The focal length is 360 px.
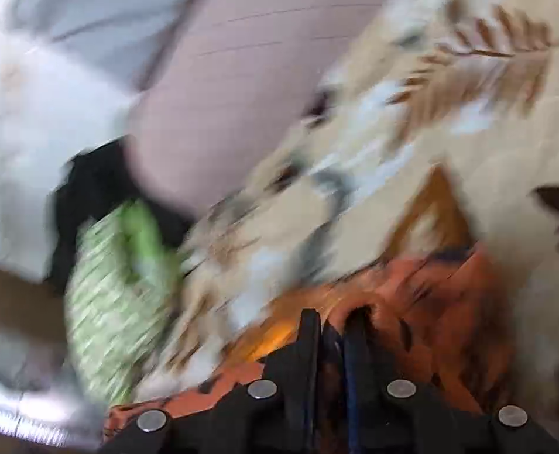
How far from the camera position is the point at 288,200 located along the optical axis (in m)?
0.39

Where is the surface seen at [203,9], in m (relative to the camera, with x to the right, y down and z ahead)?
(-0.106, -0.274, 0.394)

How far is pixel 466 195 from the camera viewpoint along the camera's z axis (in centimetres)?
20.6

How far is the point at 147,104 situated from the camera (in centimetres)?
52.5

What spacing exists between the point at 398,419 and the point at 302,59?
366 mm

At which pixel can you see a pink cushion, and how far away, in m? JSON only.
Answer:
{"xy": [297, 4], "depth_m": 0.320}

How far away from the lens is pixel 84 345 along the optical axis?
0.65 meters

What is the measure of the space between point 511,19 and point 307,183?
0.25m

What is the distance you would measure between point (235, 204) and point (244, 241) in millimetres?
75

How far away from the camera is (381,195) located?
0.28 meters

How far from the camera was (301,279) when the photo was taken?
0.33 metres

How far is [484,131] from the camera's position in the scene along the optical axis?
20.2 centimetres

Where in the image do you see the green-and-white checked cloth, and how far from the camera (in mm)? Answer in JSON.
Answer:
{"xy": [115, 297], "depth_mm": 566}

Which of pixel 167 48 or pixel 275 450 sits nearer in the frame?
pixel 275 450

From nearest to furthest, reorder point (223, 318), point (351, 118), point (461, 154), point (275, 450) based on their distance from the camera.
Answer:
point (275, 450) → point (461, 154) → point (351, 118) → point (223, 318)

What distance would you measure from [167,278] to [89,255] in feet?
0.59

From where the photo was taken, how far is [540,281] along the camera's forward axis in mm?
150

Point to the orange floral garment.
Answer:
(443,309)

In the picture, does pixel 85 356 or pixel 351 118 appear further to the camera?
pixel 85 356

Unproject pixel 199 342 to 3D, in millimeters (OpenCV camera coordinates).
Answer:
(-116, 162, 486)
